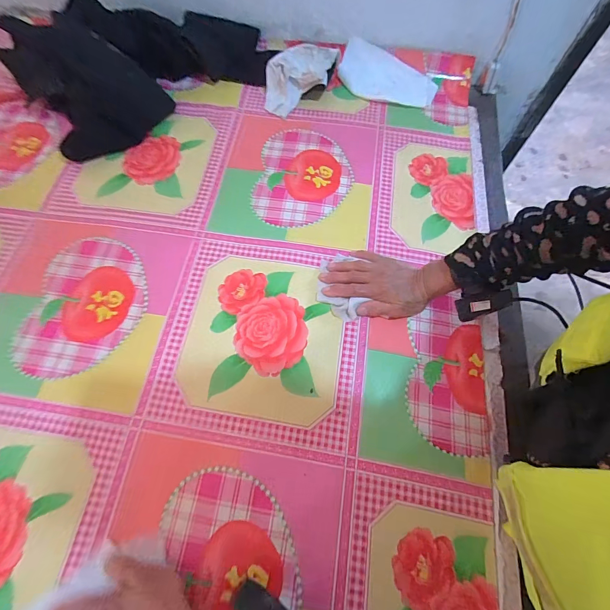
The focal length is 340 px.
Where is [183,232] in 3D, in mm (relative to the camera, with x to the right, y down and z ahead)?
(-212, -126, 585)

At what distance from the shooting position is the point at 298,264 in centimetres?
55.3

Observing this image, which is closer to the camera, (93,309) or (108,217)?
(93,309)

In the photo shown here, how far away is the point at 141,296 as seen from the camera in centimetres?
53.0

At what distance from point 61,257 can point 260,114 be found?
47.4cm

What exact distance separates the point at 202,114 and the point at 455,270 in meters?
0.604

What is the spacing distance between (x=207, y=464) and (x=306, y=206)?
437 millimetres

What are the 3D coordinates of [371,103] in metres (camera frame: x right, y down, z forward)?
(0.139, -0.425, 0.709)

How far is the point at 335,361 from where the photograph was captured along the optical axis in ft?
1.609

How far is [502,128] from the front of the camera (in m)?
0.824

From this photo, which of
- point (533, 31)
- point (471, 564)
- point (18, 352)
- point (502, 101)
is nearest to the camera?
point (471, 564)

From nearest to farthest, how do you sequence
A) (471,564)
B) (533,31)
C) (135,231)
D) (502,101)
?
1. (471,564)
2. (135,231)
3. (533,31)
4. (502,101)

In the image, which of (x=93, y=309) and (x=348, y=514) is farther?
(x=93, y=309)

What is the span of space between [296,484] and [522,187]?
6.285 ft

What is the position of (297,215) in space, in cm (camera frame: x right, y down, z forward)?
(-1.3, -15.8, 59.2)

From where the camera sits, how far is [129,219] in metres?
0.597

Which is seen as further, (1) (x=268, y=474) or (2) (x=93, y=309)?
(2) (x=93, y=309)

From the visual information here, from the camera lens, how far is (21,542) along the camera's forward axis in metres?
0.396

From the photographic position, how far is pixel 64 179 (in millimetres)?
643

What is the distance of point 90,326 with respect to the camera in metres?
0.514

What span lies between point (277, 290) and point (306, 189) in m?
0.212

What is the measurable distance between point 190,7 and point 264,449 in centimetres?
98.1

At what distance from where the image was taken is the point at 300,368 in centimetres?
48.5
